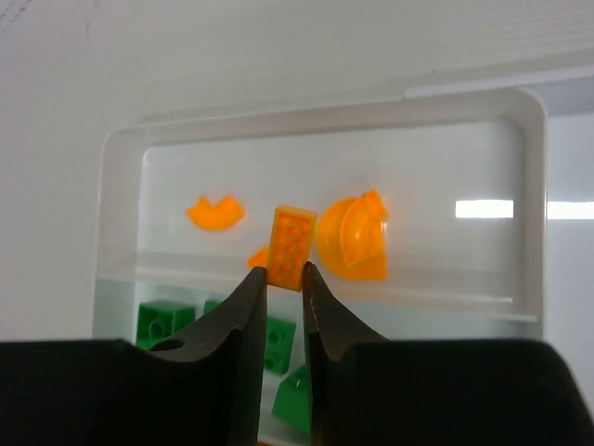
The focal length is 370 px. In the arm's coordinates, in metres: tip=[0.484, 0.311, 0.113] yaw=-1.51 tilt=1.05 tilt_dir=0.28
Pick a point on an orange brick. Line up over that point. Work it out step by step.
Orange brick: pixel (294, 243)
Going straight down, the gripper lands at: (286, 273)
Offset right in the picture ≈ 0.006 m
Offset up in the picture ≈ 0.011 m
Picture right, in the arm's axes = (cos(yaw), sin(yaw)) = (cos(-1.51), sin(-1.51)) = (0.061, -0.998)
Picture up, in the arm's axes = (-sin(yaw), cos(yaw)) = (0.998, 0.061)
Move = offset right × picture right + offset up × picture up = 0.006 × (0.061, -0.998) + 0.011 × (0.998, 0.061) = (0.011, -0.005) m
Goal = tip + move = (0.484, 0.311) + (0.011, -0.005) = (0.495, 0.306) m
Distance to move = √(0.011² + (-0.005)²) = 0.012 m
Lined up to begin with (within 0.02 m)? 0.012 < 0.02, so yes
